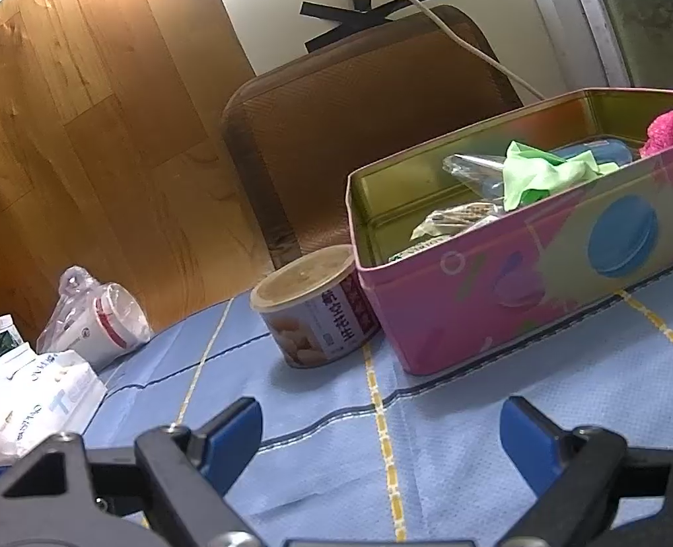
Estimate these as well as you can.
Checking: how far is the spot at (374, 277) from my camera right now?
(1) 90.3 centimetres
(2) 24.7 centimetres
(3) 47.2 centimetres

2

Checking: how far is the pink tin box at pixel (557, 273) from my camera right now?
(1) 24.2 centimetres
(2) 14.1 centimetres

1

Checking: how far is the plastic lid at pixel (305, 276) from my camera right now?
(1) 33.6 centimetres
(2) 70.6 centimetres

1

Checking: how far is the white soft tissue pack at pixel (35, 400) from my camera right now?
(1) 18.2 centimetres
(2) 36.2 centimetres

2

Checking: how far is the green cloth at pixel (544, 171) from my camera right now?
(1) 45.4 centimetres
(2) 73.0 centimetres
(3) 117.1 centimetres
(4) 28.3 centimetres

4

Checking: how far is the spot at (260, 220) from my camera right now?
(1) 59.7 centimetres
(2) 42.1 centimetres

1

